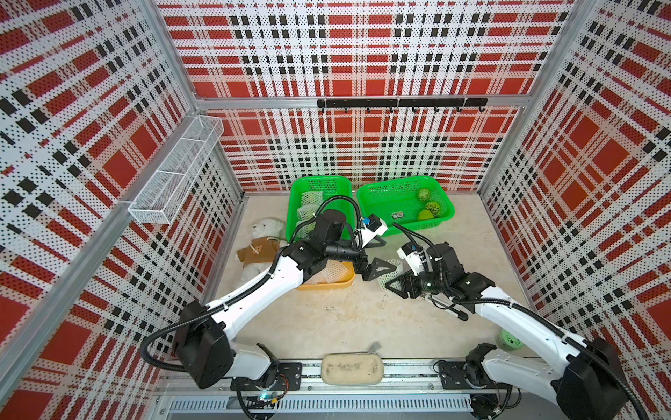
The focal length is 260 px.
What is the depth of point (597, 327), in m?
0.698
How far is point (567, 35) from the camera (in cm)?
75.6
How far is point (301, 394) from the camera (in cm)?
73.8
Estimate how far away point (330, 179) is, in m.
1.184
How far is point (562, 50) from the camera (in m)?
0.779
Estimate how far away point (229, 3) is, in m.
0.713
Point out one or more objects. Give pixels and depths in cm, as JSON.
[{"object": "beige sponge block", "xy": [342, 369], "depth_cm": 72.2}, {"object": "black hook rail", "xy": [391, 103], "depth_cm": 90.0}]
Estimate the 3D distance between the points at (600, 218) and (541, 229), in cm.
21.3
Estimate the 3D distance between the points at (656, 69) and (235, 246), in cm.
131.5
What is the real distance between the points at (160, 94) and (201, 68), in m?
0.162
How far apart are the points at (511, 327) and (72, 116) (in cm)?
98.0
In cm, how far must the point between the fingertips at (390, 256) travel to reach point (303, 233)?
24.2
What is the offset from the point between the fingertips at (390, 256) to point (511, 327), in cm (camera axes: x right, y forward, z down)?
20.7, -19.1, 10.8
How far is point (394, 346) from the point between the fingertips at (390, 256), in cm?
32.2
